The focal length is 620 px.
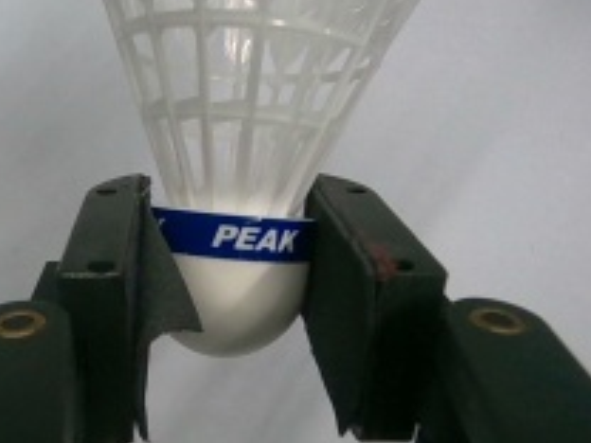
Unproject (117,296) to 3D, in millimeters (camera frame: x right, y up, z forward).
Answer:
(-23, -10, 77)

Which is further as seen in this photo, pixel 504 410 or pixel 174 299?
pixel 174 299

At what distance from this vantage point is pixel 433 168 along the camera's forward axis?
0.626 ft

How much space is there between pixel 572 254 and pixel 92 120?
144 mm

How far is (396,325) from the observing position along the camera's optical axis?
0.262 ft

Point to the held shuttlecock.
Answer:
[237, 168]

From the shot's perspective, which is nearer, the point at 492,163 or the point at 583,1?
the point at 492,163

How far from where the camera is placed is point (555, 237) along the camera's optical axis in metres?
0.196

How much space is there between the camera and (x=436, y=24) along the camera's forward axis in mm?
207

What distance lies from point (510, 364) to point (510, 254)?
0.403 feet

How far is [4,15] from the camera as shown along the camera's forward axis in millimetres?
166

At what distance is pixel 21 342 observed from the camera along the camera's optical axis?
0.068m

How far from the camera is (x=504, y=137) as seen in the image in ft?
0.661

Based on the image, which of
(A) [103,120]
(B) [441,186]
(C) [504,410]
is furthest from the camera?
(B) [441,186]

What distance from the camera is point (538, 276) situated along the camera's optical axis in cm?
19.0

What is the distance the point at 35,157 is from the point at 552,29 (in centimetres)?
16.9

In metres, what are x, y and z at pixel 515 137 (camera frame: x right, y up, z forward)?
(0.065, 0.025, 0.203)
